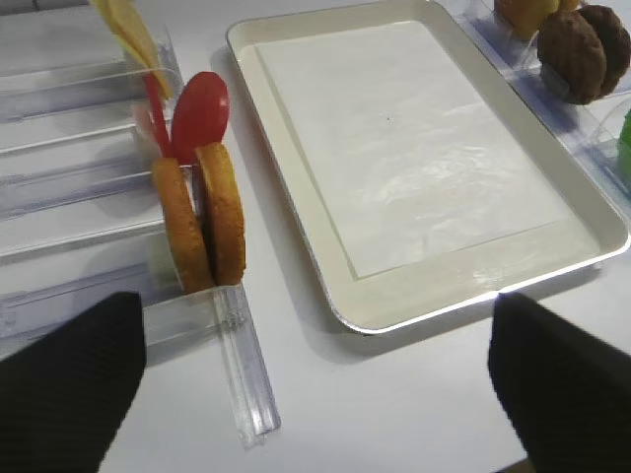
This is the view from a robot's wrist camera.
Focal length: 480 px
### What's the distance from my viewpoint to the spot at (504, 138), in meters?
about 0.471 meters

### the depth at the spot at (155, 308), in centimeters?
about 34.9 centimeters

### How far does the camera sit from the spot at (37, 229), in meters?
about 0.380 meters

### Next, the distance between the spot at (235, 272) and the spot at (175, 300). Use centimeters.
about 8.2 centimeters

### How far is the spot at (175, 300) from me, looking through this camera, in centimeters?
about 35.4 centimeters

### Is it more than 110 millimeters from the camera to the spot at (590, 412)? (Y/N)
N

